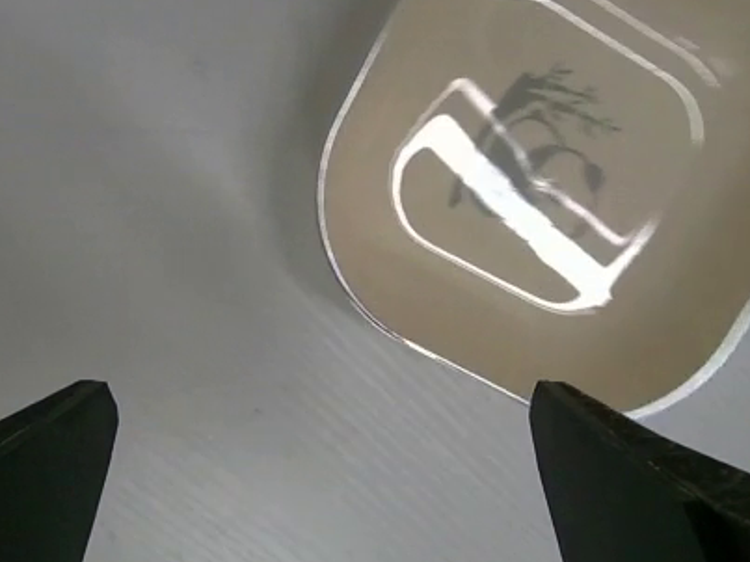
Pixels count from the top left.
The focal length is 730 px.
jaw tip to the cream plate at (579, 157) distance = 5.6 in
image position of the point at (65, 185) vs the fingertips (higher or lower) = higher
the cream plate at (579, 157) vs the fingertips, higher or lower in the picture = higher
